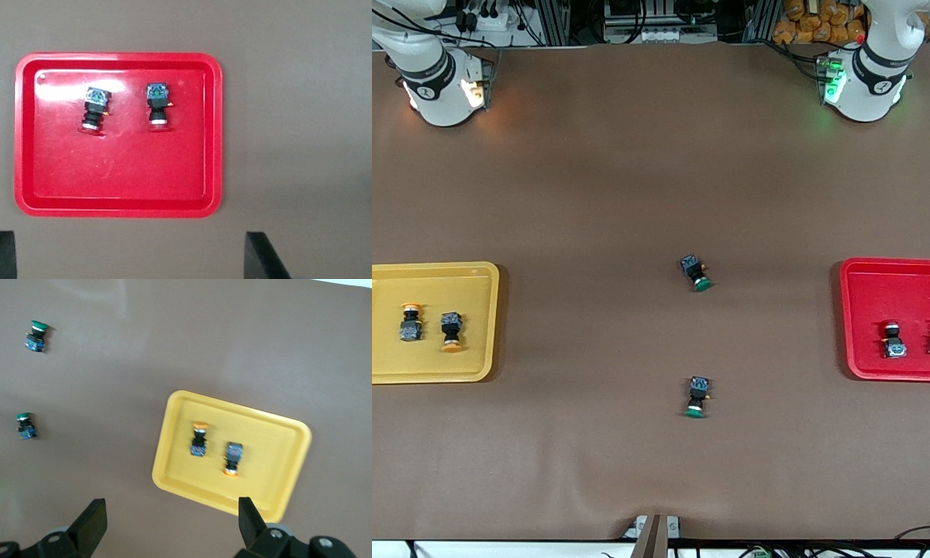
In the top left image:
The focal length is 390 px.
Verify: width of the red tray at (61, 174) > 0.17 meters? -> yes
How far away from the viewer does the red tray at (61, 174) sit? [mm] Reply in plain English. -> From where the picture was taken, the red tray at (61, 174) is about 654 millimeters away.
